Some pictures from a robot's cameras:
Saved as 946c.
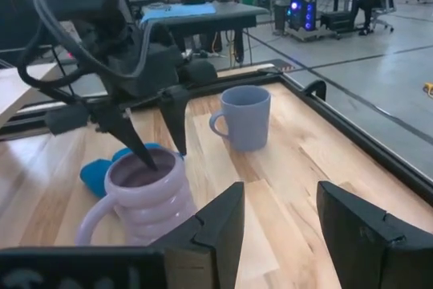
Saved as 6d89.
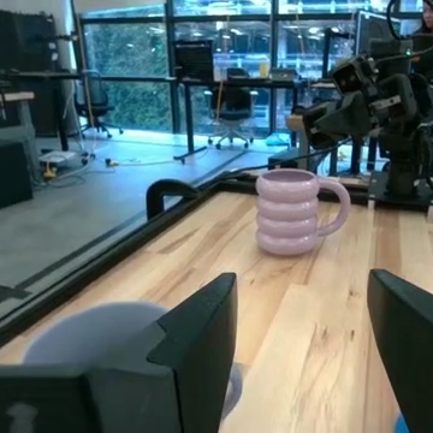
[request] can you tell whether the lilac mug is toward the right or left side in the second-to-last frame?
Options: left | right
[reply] left
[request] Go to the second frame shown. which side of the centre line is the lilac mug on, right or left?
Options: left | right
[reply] right
